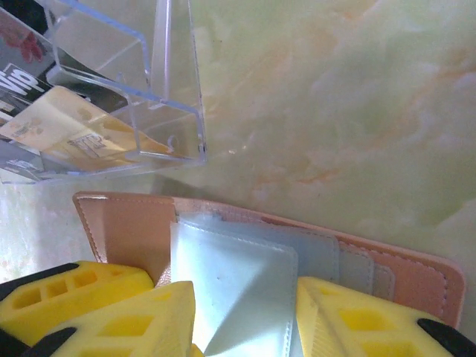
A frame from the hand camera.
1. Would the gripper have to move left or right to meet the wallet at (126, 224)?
left
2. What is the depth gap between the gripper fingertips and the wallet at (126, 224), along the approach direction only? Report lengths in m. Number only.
0.065
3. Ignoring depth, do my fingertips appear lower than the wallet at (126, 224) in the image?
yes
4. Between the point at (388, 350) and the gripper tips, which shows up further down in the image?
the point at (388, 350)
